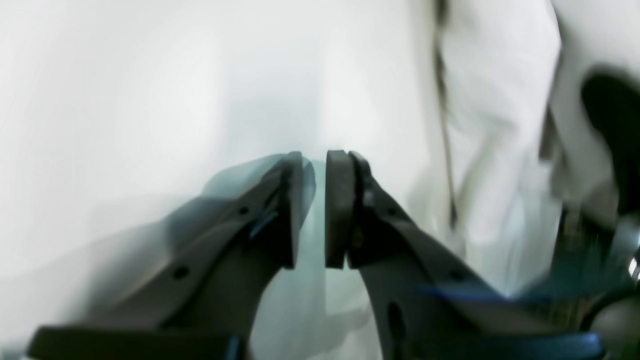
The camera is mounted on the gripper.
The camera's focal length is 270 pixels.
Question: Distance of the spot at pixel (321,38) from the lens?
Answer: 12.9 cm

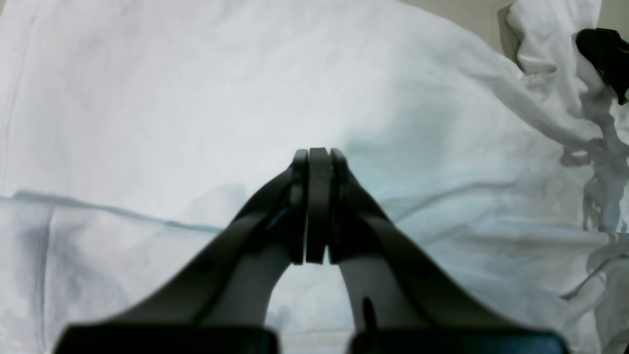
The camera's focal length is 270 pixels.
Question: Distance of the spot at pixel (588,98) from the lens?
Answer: 28.1 cm

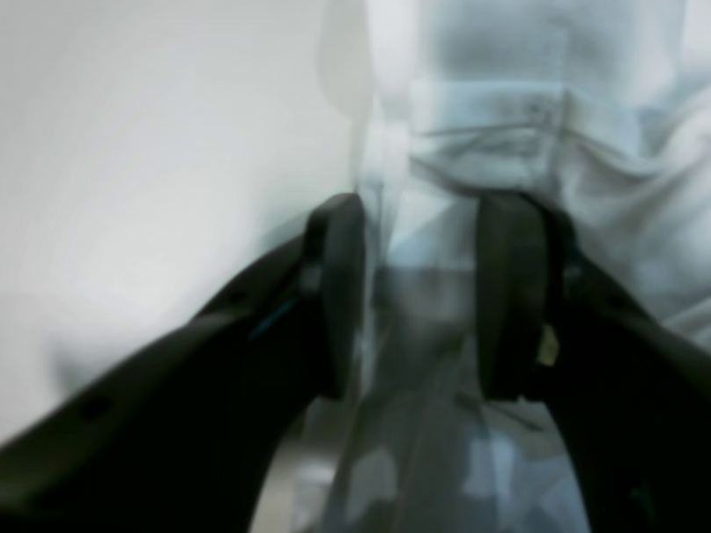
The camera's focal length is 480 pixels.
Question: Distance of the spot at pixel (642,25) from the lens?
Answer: 11.5 cm

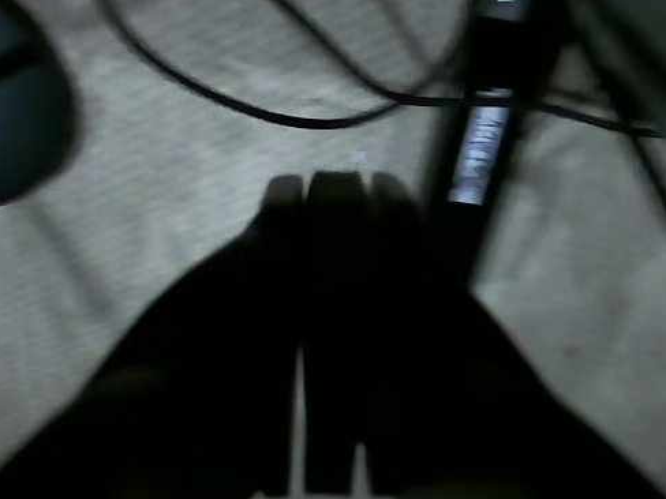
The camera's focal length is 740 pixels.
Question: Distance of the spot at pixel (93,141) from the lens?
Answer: 97.2 cm

